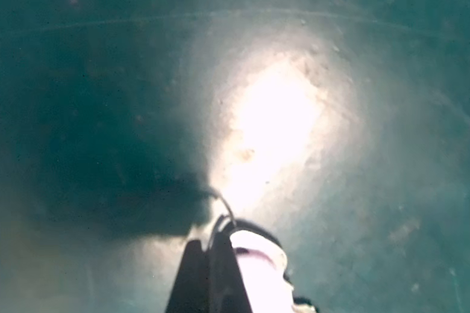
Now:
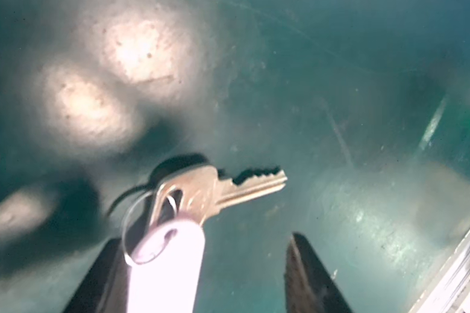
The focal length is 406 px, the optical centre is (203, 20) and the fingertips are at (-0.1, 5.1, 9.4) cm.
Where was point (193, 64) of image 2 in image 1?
[225, 82]
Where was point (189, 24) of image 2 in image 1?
[211, 44]
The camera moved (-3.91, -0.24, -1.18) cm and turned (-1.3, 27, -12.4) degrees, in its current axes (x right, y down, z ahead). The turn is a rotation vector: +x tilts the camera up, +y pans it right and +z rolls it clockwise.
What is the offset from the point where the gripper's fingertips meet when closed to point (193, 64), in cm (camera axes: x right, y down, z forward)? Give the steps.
In image 1: (225, 82)
Lens distortion: small
With the camera's turn undone = (225, 82) rotated by (1.3, -27, 12.4) degrees = (10, 59)
Shift in x = 10 - 193 = -183 px
Pixels from centre = 10 - 203 = -193 px
Depth = (focal length * move right - pixels from centre * move ahead) / shift = (406 * (-3.91) - (-193) * (-1.18)) / (-183) = (-1587.46 - 227.74) / (-183) = -1815.2 / (-183) = 9.9 cm
Right of the camera = (x - centre x) * depth / focal length = (193 - 203) * 9.9 / 406 = -0.2 cm
Down from the camera = (y - centre y) * depth / focal length = (64 - 20) * 9.9 / 406 = 1.1 cm
Offset = (right, down, depth) - fingertips = (-0.2, 1.1, 9.9) - (-0.1, 5.1, 9.4) = (-0.1, -4.0, 0.5) cm
Is that point where the fingertips would close? no
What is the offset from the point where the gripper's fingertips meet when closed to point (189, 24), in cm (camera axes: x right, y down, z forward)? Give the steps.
In image 1: (211, 44)
Lens distortion: small
With the camera's turn undone = (211, 44) rotated by (1.3, -27, 12.4) degrees = (3, 16)
Shift in x = 3 - 189 = -186 px
Pixels from centre = 3 - 203 = -200 px
Depth = (focal length * move right - pixels from centre * move ahead) / shift = (406 * (-3.91) - (-200) * (-1.18)) / (-186) = (-1587.46 - 236) / (-186) = -1823.46 / (-186) = 9.8 cm
Right of the camera = (x - centre x) * depth / focal length = (189 - 203) * 9.8 / 406 = -0.3 cm
Down from the camera = (y - centre y) * depth / focal length = (24 - 20) * 9.8 / 406 = 0.1 cm
Offset = (right, down, depth) - fingertips = (-0.3, 0.1, 9.8) - (-0.1, 5.1, 9.4) = (-0.2, -5.0, 0.4) cm
Is that point where the fingertips would close? no
